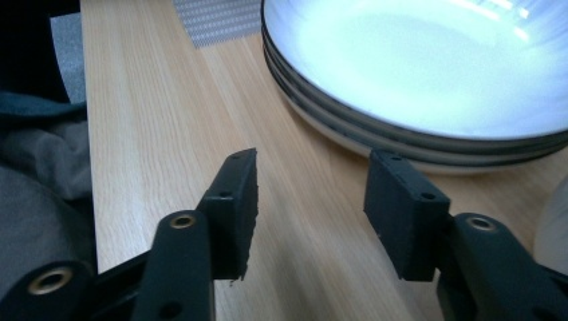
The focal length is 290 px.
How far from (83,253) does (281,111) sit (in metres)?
0.146

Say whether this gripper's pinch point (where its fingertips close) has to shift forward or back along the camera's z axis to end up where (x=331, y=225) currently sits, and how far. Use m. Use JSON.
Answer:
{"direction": "forward", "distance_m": 0.023}

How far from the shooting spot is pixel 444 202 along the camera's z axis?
0.070 metres

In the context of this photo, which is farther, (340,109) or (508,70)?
(508,70)

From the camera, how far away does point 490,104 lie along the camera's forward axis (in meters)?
0.166

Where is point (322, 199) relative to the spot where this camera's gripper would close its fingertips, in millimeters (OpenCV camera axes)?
(10, 13, 31)

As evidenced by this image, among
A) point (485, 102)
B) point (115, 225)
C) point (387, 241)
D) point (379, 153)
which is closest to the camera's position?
point (387, 241)

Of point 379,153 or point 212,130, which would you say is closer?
point 379,153

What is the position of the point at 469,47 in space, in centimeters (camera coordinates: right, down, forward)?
(12.7, -7.7, 19.7)

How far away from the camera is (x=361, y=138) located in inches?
4.78

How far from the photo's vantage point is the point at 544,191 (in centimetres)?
14.6

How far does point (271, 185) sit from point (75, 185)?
0.469 ft

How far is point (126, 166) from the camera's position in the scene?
6.06 inches

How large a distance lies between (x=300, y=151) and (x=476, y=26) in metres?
0.158

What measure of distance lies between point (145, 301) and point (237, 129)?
0.426 feet

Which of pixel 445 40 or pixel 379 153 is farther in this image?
pixel 445 40

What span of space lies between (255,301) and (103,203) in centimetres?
8.8

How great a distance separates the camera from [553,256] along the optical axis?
0.302 ft

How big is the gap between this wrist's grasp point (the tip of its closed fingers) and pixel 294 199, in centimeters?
3.3

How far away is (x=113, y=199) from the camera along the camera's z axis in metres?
0.143

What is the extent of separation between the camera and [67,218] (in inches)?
7.02

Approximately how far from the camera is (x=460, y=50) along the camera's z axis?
0.643ft

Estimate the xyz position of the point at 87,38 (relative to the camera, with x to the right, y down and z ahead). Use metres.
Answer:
(-0.151, -0.094, 0.223)

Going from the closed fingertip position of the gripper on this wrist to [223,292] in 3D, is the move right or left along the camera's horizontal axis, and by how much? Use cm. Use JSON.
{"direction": "left", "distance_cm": 3.3}

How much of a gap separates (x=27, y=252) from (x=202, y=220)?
0.155m

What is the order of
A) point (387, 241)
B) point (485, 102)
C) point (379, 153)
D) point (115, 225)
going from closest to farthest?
point (387, 241) < point (379, 153) < point (115, 225) < point (485, 102)

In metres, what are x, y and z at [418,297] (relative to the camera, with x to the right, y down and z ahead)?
(0.055, 0.056, 0.117)
